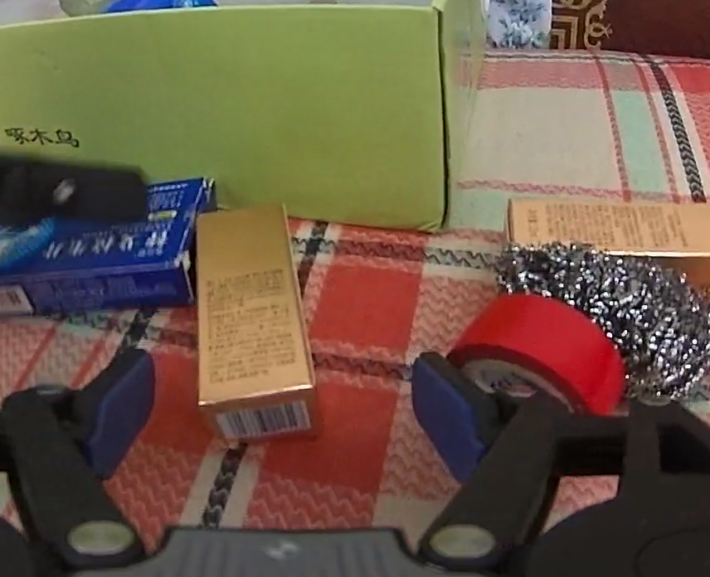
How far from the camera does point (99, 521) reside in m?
0.061

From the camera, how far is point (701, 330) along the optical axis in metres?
0.149

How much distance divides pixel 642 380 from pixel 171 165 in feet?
0.616

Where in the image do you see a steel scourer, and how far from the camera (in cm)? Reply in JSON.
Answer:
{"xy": [620, 297], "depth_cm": 15.0}

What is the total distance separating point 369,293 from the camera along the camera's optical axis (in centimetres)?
21.1

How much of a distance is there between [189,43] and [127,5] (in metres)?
0.065

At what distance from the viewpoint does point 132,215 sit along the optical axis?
0.180m

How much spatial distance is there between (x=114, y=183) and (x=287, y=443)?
0.301 feet

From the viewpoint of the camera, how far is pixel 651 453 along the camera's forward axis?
7.7 cm

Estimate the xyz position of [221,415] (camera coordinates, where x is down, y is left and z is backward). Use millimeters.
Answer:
(35, 35, -161)

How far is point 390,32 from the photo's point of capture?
17.0 centimetres

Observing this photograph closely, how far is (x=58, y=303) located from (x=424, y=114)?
14.5cm

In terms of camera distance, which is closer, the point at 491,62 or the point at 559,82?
the point at 559,82

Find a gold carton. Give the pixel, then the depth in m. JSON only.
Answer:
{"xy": [255, 322], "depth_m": 0.175}

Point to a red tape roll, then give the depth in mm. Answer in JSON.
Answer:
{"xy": [545, 355], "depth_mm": 138}

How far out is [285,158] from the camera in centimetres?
21.7

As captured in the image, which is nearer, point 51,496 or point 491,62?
point 51,496

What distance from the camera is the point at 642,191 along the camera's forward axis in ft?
0.768

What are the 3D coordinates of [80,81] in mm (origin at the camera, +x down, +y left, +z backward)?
(-79, 106, -213)

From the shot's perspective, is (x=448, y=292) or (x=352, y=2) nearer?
(x=448, y=292)
